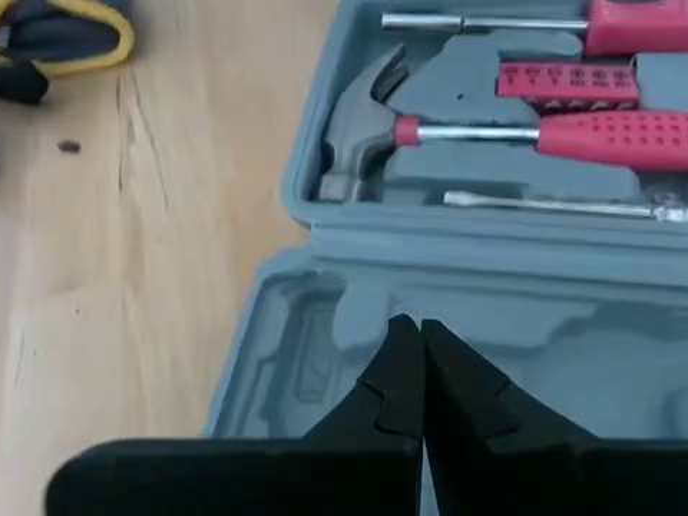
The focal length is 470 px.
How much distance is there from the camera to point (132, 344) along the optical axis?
0.170 metres

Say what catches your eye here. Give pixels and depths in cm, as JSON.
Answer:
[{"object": "pink-handled hammer", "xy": [609, 136], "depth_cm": 15.4}, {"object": "pink bit strip", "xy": [566, 82], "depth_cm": 16.9}]

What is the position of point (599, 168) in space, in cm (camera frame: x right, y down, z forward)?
(8.8, -3.1, 15.2)

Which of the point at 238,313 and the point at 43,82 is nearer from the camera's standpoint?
the point at 238,313

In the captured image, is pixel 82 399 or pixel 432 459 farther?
pixel 82 399

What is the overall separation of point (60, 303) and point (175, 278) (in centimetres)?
4.6

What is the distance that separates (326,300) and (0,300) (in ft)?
0.441

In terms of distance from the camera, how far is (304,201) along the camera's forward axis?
0.487 ft

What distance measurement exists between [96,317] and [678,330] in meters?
0.193

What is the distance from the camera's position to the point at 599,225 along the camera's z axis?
127 millimetres

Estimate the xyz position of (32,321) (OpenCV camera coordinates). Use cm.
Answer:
(-11.7, 2.4, 18.4)

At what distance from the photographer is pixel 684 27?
0.167 m

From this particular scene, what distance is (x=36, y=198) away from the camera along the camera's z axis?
215 millimetres

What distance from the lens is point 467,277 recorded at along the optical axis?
0.428 feet

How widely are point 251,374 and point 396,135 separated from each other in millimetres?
96

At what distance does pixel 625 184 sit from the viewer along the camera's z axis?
14.7cm

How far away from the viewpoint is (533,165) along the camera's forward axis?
0.154 metres

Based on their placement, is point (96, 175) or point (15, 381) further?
point (96, 175)
